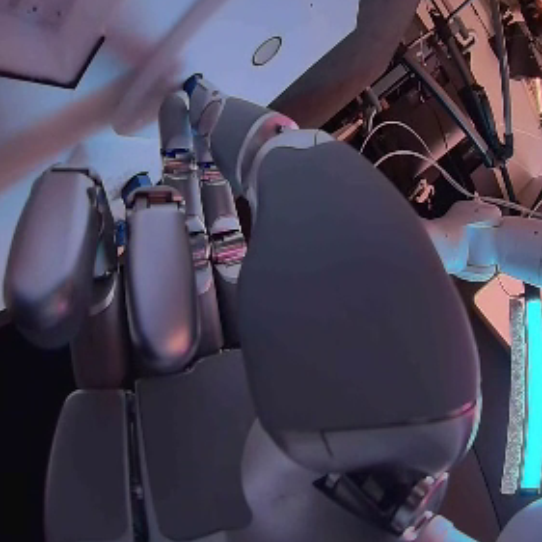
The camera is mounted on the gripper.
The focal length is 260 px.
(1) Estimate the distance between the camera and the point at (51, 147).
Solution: 8.6 centimeters
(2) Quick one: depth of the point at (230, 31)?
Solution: 9.7 centimeters
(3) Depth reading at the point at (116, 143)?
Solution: 11.9 centimeters
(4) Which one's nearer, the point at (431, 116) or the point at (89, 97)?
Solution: the point at (89, 97)
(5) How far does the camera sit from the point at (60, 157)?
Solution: 9.6 centimeters
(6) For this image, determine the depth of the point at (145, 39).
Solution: 7.4 centimeters
